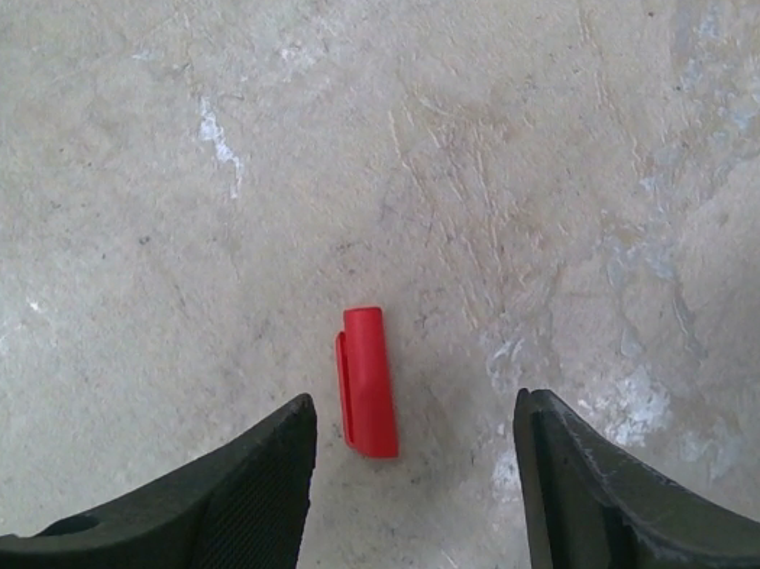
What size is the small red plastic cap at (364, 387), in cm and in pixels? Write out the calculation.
Actual size ~ 4.1 cm
Endpoints: (354, 308), (373, 456)
Apparent size = sqrt((373 - 354)**2 + (456 - 308)**2) = 149 px
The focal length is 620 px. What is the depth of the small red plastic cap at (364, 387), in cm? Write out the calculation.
Depth = focal length * actual size / apparent size = 620 * 4.1 / 149 = 17.1 cm
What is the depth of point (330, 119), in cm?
18.1
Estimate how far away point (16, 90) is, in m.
0.169
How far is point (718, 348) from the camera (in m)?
0.194
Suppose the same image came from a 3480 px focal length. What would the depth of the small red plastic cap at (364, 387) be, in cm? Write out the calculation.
Depth = focal length * actual size / apparent size = 3480 * 4.1 / 149 = 95.8 cm
